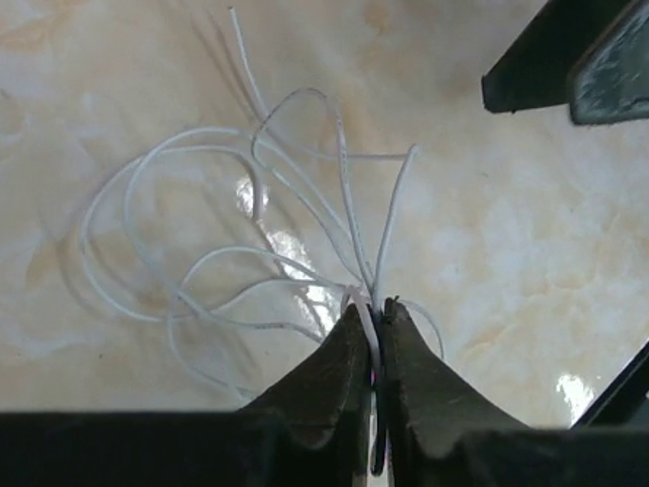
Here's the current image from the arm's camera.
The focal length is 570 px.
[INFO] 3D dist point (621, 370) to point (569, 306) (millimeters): 50
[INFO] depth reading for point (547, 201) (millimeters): 269
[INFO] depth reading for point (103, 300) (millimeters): 183
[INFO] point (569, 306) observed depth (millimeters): 268
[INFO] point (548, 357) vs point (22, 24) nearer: point (22, 24)
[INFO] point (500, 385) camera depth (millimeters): 246
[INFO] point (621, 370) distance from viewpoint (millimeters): 280
